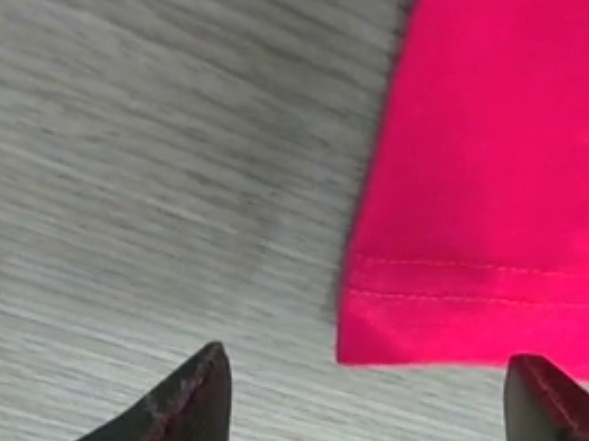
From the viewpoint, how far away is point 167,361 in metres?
0.17

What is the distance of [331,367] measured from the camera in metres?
0.17

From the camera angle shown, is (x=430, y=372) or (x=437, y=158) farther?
(x=430, y=372)

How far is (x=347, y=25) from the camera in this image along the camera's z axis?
0.14 meters

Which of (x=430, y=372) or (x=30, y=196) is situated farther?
(x=430, y=372)

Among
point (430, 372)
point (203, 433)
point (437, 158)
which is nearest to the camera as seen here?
point (203, 433)

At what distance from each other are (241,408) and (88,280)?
0.131 feet

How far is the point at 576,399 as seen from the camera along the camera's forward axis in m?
0.11

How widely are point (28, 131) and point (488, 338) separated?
89 millimetres

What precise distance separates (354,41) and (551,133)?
3.6 centimetres

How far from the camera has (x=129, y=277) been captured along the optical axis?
0.517 ft

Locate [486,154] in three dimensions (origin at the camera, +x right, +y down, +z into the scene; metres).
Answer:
(0.032, -0.011, 0.146)

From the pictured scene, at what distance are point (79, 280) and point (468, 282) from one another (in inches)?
2.70

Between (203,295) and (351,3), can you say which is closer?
(351,3)

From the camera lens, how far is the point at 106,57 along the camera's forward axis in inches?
5.39

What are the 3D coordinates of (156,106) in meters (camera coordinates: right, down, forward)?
(-0.021, -0.017, 0.141)

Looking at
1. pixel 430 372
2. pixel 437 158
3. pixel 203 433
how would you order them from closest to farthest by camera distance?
pixel 203 433
pixel 437 158
pixel 430 372

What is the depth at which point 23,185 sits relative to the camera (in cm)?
14.7

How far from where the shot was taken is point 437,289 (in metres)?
0.16

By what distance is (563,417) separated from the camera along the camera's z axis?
10.5 cm

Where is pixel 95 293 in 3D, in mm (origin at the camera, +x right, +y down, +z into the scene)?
(-34, 13, 159)

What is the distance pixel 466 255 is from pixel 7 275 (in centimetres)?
7.9

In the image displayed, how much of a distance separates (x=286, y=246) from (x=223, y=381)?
2.8 centimetres
